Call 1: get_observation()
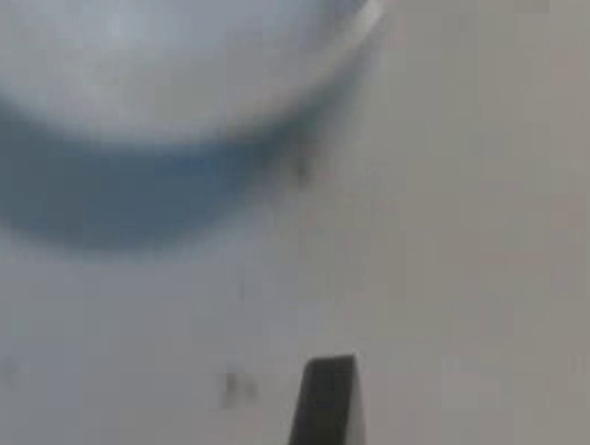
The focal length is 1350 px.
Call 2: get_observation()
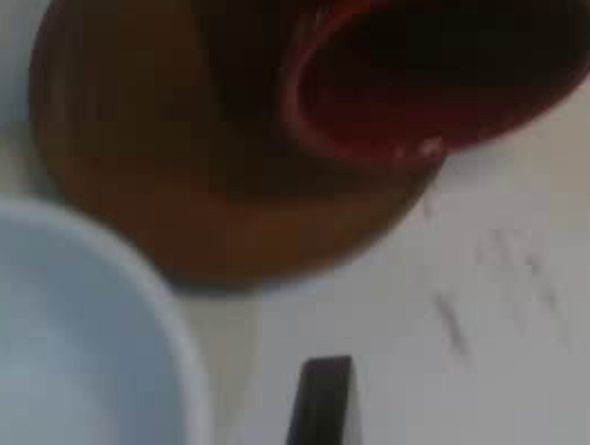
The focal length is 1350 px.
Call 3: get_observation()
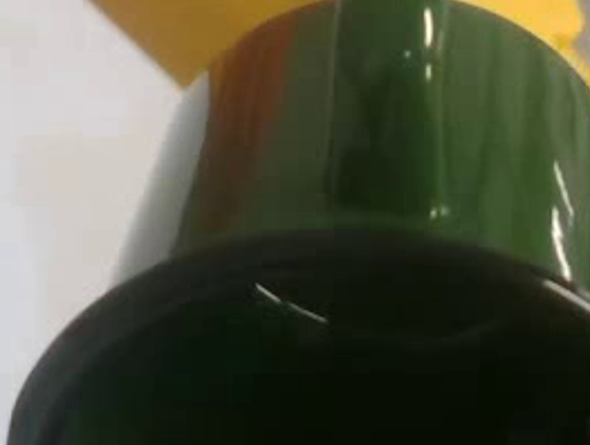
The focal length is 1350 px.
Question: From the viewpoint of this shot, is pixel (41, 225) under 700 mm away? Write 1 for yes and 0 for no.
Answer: 1

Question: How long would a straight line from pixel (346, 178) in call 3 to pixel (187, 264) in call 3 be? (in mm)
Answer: ~18 mm

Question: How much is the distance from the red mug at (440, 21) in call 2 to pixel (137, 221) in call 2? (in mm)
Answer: ~119 mm

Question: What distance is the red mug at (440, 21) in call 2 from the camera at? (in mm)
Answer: ~434 mm

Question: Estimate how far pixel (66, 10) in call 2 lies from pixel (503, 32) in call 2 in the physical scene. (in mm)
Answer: ~156 mm

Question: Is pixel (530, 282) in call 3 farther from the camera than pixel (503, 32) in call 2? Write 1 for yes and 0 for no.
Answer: 0

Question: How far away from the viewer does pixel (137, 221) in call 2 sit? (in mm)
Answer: ~451 mm

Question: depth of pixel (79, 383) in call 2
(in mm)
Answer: ~436 mm

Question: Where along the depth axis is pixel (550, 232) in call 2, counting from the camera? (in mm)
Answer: ~452 mm

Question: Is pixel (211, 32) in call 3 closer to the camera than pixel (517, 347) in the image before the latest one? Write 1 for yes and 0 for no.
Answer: 0

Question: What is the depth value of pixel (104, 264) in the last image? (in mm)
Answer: ~535 mm

